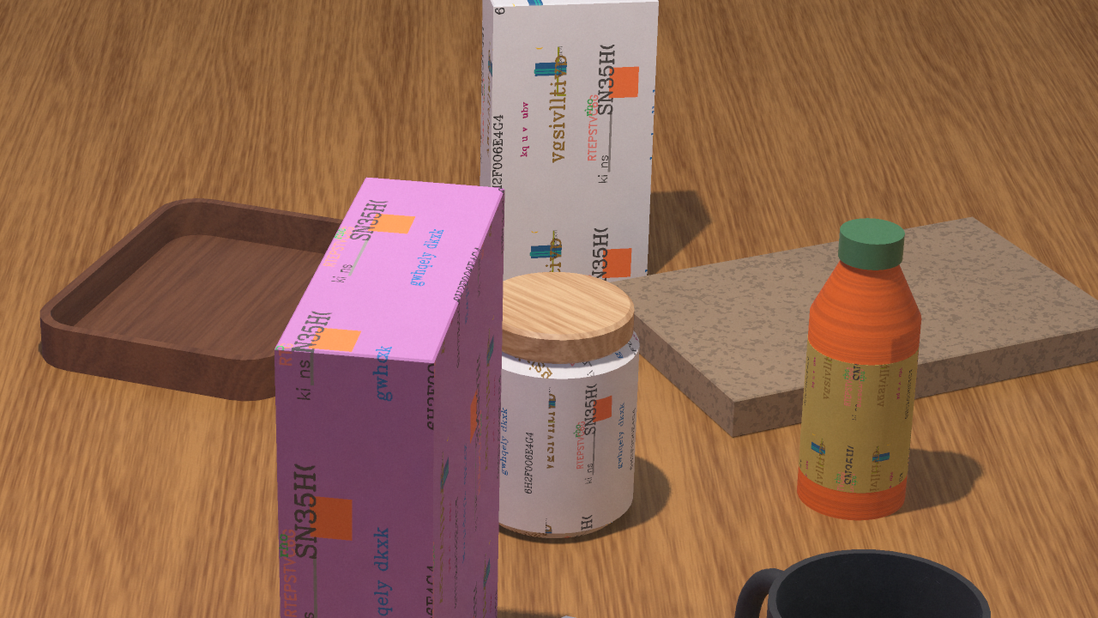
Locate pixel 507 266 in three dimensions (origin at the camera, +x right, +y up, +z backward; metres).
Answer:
(-0.023, 0.024, -1.508)

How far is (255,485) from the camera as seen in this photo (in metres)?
1.306

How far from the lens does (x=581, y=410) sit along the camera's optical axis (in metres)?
1.234

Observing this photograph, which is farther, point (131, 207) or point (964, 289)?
point (131, 207)

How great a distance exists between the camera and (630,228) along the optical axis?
1511 millimetres

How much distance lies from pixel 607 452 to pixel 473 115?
21.30 inches

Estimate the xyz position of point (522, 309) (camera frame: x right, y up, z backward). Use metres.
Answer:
(-0.012, 0.000, -1.243)

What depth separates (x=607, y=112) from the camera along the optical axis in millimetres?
1478

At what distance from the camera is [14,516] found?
1.274 m

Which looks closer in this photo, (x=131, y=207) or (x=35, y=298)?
(x=35, y=298)

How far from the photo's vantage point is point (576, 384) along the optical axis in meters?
1.227

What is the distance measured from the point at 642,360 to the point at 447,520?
0.424 meters

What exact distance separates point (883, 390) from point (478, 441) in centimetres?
25.1

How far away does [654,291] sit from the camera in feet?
4.809

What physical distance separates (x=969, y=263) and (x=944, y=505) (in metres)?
0.241

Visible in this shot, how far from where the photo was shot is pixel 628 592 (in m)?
1.225

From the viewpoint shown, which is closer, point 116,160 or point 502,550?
point 502,550
